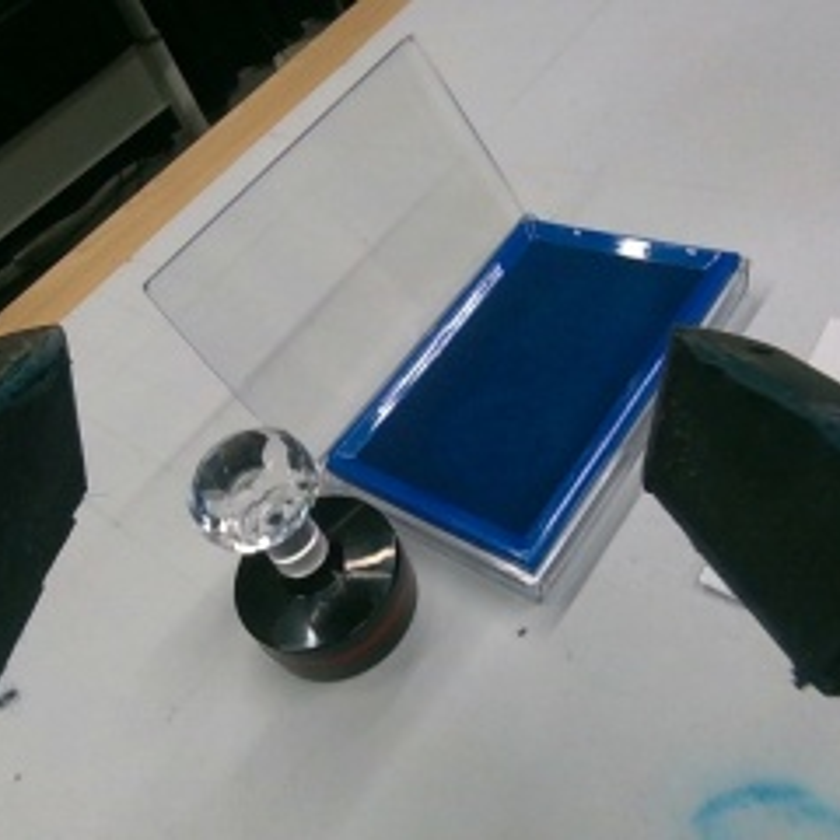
how wide would u say the faceted crystal knob at pixel (257,481) is
(Unit: cm) No need to be exact. Tell me briefly. Answer: About 3 centimeters across.
